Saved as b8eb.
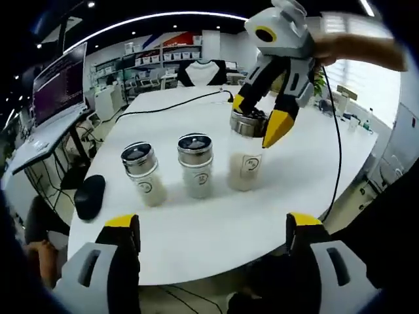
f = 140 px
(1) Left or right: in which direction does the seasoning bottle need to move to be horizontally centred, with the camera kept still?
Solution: right
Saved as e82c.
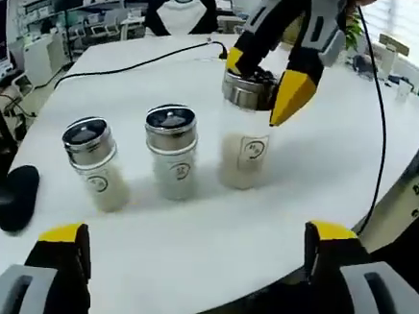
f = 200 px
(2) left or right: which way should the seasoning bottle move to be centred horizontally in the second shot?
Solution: right
